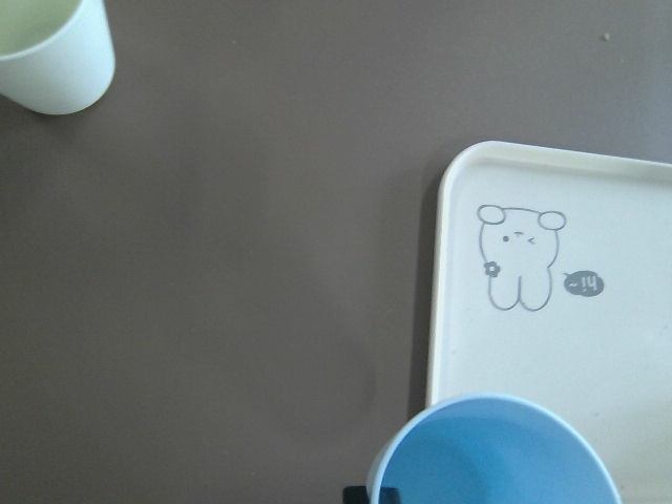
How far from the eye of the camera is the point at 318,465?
26.7cm

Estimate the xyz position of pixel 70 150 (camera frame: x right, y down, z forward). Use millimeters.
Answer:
(-141, -56, 260)

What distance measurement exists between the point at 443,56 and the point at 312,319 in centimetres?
18.3

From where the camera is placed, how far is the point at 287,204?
27.8 cm

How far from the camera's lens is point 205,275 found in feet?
0.873

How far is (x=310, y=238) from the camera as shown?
0.914 ft

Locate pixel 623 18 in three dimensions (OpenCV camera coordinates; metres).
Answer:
(0.198, -0.163, 0.335)

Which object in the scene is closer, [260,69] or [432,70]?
[260,69]

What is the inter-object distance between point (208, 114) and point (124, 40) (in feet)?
0.200

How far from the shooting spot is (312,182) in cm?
28.2

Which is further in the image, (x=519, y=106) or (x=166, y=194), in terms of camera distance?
(x=519, y=106)

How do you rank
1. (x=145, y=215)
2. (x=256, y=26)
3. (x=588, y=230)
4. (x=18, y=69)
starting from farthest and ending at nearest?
1. (x=588, y=230)
2. (x=256, y=26)
3. (x=145, y=215)
4. (x=18, y=69)

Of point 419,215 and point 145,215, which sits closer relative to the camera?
point 145,215

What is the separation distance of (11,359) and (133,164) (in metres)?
0.117

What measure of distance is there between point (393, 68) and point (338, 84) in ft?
0.120

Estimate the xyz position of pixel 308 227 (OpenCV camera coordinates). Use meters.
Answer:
(-0.016, -0.016, 0.279)

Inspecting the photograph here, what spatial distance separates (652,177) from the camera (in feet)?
1.062

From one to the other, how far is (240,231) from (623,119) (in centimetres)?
26.3

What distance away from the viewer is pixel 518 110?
0.312m

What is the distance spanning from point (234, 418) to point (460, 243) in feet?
0.535

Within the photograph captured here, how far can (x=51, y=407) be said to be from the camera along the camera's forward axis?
0.246 metres

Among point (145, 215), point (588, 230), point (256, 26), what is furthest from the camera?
point (588, 230)

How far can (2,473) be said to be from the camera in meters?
0.239
